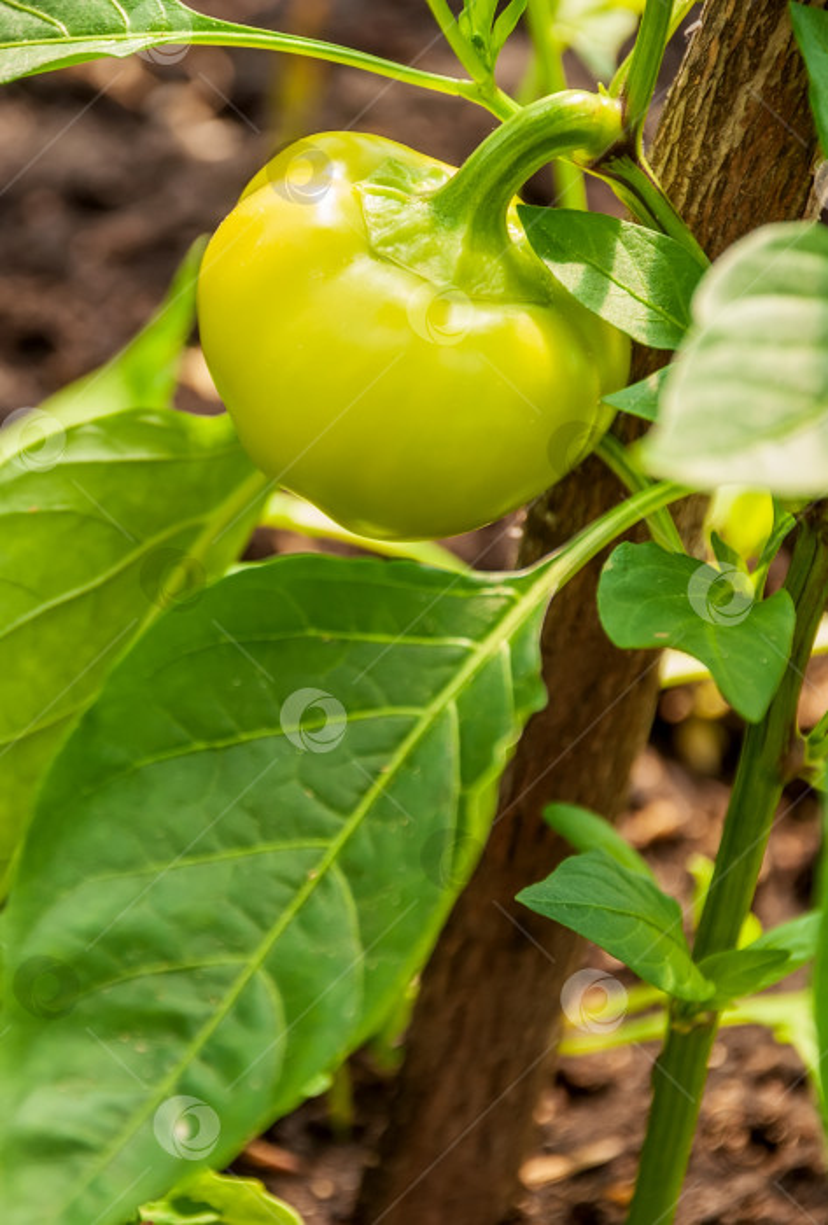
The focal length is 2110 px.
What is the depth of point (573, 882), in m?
0.358
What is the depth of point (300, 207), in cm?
34.3
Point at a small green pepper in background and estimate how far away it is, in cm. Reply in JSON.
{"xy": [399, 340], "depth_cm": 33.0}
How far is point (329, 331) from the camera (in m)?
0.332
